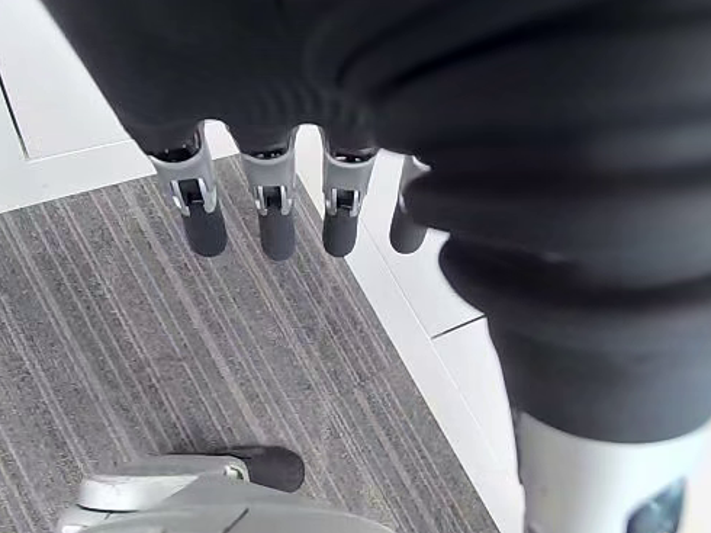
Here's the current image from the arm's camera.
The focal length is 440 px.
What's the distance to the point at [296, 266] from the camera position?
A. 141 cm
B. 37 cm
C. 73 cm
C
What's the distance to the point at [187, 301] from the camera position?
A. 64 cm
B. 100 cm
A
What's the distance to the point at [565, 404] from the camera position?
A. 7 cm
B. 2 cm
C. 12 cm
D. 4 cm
A
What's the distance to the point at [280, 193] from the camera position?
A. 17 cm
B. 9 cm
A
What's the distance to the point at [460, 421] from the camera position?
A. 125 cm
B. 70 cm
B
